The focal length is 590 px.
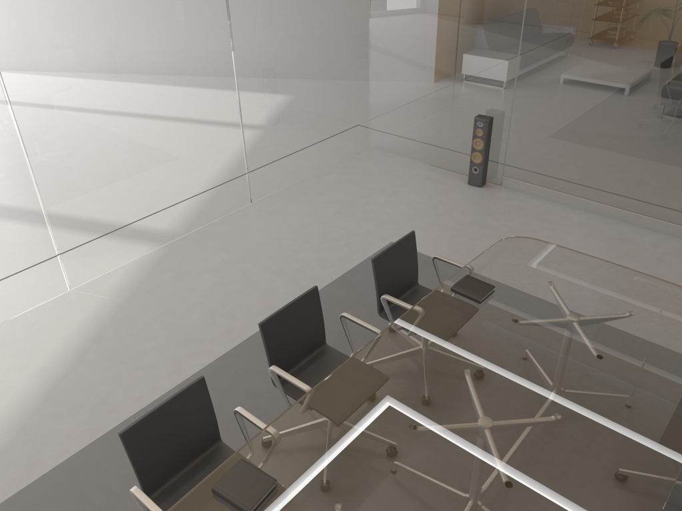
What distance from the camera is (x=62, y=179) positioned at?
13.9ft

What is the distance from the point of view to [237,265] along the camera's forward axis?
484 cm

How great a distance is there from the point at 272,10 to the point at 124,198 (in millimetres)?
2097

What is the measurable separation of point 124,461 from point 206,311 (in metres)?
1.35

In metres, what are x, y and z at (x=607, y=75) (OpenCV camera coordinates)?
(2.20, -1.49, 4.87)

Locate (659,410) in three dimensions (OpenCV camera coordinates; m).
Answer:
(1.33, 0.65, 2.47)

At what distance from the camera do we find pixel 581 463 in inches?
89.0

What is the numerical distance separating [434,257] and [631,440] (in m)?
1.62

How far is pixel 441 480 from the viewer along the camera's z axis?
7.25 feet

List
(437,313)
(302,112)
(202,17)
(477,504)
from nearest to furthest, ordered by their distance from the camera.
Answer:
(477,504) < (437,313) < (202,17) < (302,112)

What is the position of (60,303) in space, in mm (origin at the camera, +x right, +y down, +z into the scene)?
(-2119, 359, 4458)

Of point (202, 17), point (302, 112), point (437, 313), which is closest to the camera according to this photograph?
point (437, 313)

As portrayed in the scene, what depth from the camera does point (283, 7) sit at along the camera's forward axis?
527 cm

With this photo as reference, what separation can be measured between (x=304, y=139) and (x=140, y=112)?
1916 millimetres

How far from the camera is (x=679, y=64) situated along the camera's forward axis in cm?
450

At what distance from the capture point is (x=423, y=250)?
4.97 m

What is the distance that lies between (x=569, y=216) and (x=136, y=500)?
4.43 meters

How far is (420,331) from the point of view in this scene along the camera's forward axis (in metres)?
2.95

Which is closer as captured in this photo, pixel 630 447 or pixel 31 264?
pixel 630 447

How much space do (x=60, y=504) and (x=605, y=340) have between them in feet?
9.29

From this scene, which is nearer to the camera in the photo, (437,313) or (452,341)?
(452,341)

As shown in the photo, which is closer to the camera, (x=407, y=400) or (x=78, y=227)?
(x=407, y=400)

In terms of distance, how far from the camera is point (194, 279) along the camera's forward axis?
15.4 feet
